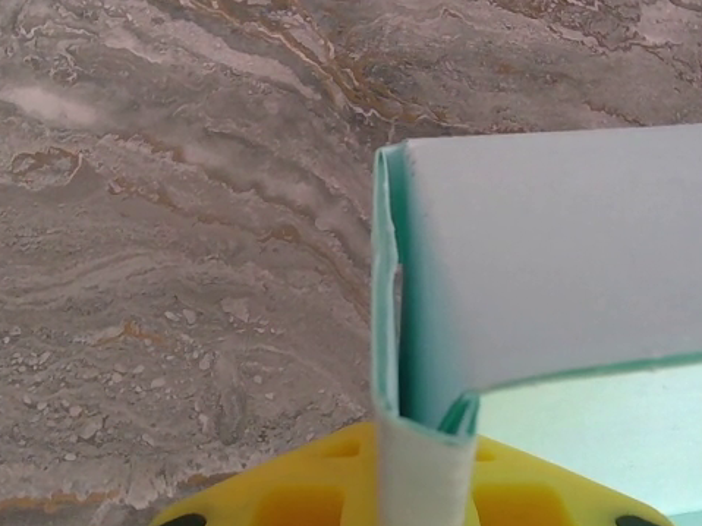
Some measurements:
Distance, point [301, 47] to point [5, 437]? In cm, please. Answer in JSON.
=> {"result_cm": 18.2}
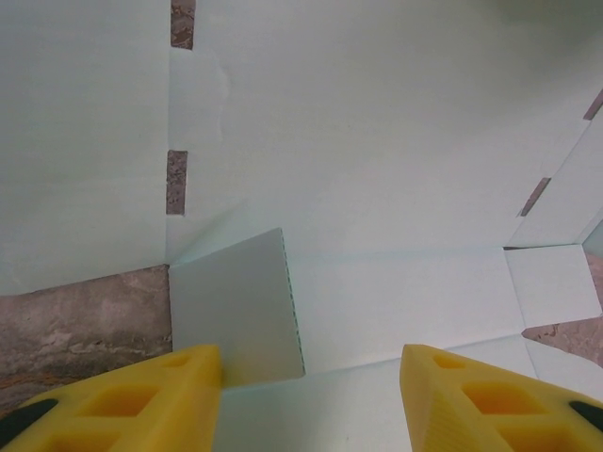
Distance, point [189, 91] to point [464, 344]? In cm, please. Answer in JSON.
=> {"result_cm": 14.0}
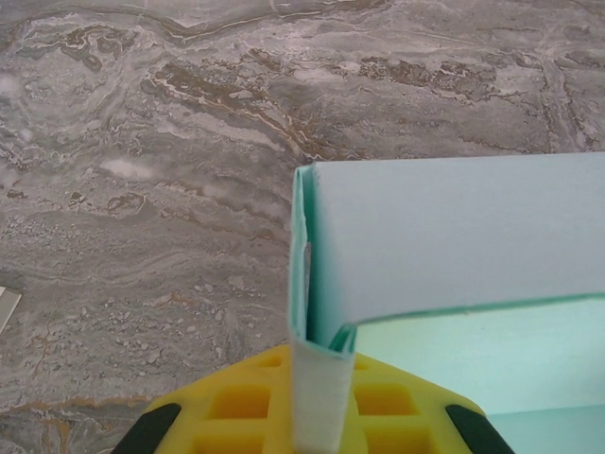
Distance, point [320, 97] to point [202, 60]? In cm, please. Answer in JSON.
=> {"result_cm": 9.6}
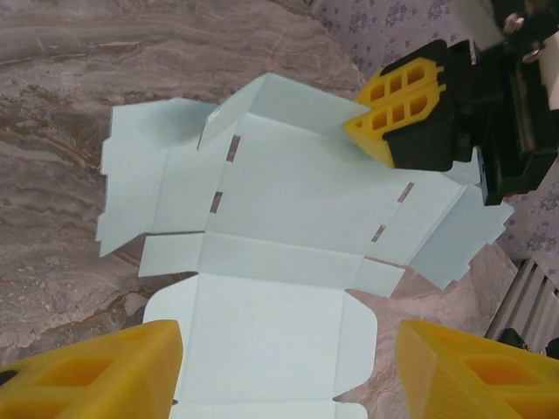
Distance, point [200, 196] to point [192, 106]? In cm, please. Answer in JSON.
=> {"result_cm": 6.3}
